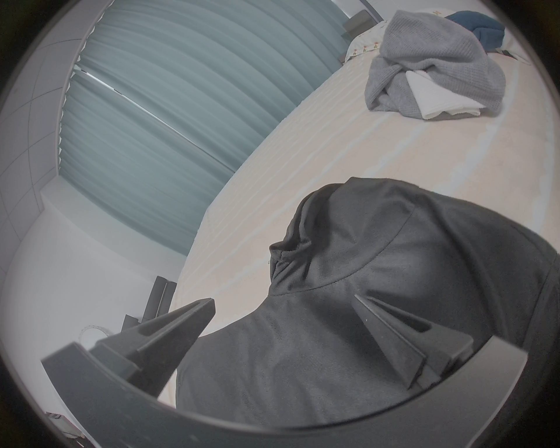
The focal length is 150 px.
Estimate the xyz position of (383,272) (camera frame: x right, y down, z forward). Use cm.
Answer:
(7.4, 3.5, 9.2)

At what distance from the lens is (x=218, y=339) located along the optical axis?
0.640 feet

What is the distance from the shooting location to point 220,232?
19.57 inches

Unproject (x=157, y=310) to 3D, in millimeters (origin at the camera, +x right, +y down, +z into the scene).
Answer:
(-1523, 1075, 1394)

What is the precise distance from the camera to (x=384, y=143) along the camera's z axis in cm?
15.5

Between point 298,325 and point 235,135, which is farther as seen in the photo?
point 235,135

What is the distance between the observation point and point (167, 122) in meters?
0.941

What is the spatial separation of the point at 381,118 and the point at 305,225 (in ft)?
0.719

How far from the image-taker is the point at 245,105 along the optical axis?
99.3 cm

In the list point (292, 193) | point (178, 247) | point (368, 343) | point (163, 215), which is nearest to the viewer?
point (368, 343)

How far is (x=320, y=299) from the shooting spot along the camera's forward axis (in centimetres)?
11.8

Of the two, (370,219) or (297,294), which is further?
(297,294)

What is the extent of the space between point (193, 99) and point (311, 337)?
150.9cm

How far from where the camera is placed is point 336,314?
0.102 m

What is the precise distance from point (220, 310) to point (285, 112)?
136.2 centimetres

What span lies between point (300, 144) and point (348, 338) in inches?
15.61

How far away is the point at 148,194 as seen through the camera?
1353 mm

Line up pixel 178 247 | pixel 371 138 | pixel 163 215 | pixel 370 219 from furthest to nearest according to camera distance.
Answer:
1. pixel 178 247
2. pixel 163 215
3. pixel 371 138
4. pixel 370 219

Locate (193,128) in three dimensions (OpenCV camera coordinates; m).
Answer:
(-0.723, -0.805, 1.034)

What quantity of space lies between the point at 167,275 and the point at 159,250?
38.7 cm

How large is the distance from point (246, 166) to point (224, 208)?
291mm

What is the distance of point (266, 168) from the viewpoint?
466 mm

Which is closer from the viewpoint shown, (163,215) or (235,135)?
(235,135)
